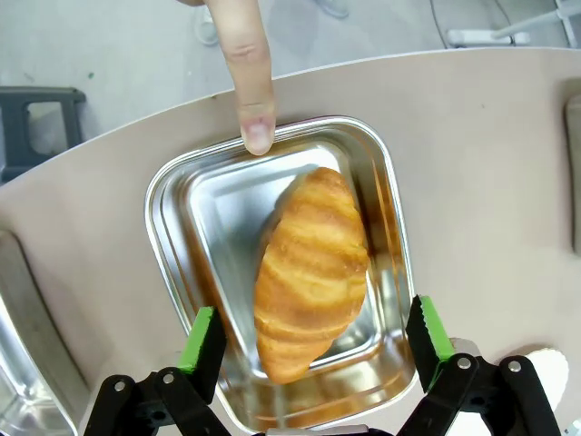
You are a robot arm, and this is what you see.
Question: What distance separates the bread from the camera, in metres? Don't guess: give 'null' if it isn't shown.
Answer: It's roughly 0.177 m from the lens.

Question: Do you have the container in sight? Reply YES or NO.
Answer: YES

